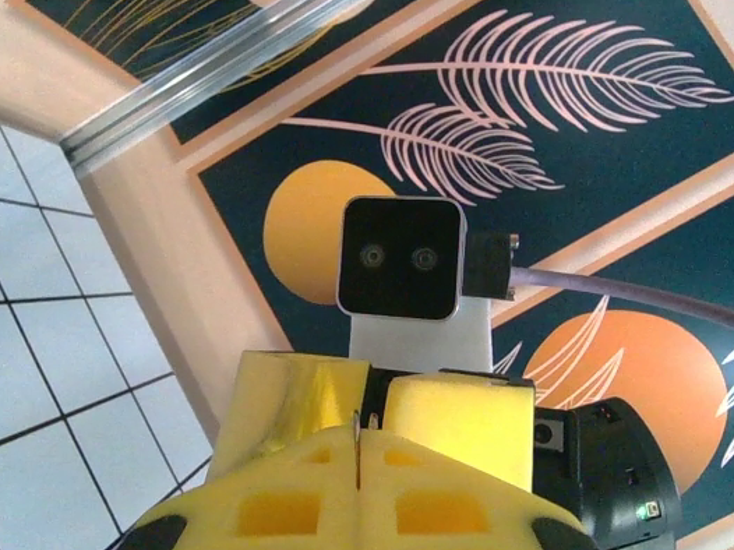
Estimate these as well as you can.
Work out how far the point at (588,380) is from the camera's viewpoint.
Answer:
Approx. 0.657 m
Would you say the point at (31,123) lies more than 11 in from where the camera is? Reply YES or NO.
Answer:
YES
